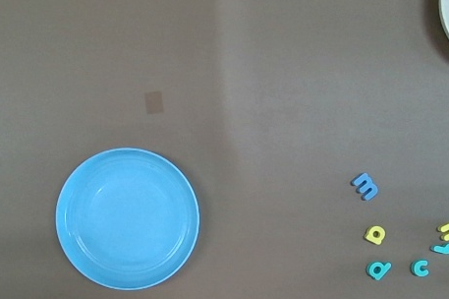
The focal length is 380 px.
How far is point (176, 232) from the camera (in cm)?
54.6
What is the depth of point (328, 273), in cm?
56.7
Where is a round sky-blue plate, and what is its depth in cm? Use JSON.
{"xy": [128, 219], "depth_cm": 54.5}
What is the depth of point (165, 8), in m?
0.527
